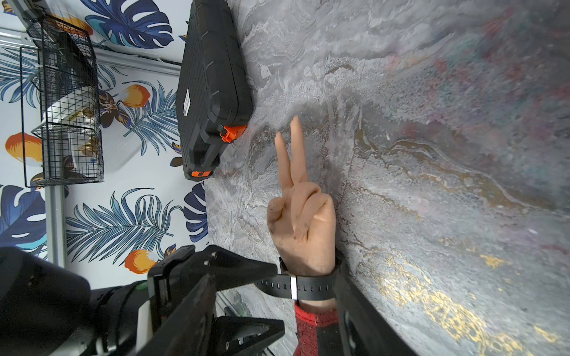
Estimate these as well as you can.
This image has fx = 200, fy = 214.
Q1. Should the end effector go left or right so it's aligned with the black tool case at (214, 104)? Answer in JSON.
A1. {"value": "left"}

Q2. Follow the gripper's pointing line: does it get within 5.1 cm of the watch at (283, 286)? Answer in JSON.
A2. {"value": false}

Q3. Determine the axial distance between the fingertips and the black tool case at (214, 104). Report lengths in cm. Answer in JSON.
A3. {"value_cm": 29.5}

